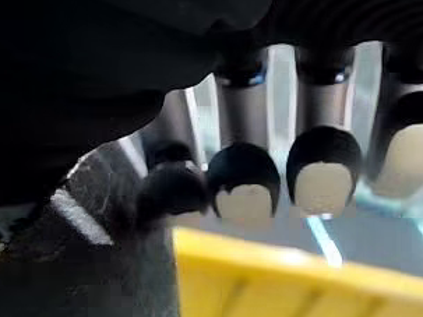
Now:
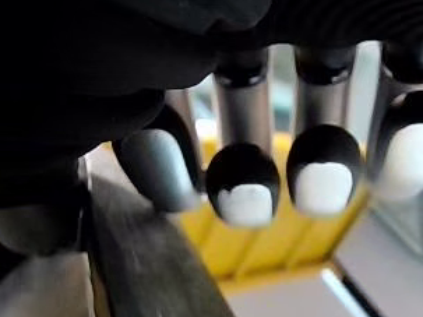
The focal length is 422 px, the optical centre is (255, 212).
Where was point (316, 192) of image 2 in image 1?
moved
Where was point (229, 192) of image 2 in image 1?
moved
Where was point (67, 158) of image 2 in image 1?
on the gripper
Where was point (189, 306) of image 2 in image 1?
on the gripper
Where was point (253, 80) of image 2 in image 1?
on the gripper
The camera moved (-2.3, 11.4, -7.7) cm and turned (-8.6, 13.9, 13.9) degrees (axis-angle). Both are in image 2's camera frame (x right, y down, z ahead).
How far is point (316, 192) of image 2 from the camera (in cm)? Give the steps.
Match in image 1: it moved, so can't triangulate
Depth: about 11.6 cm
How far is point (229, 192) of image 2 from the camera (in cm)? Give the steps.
Match in image 1: it moved, so can't triangulate
Depth: about 11.2 cm
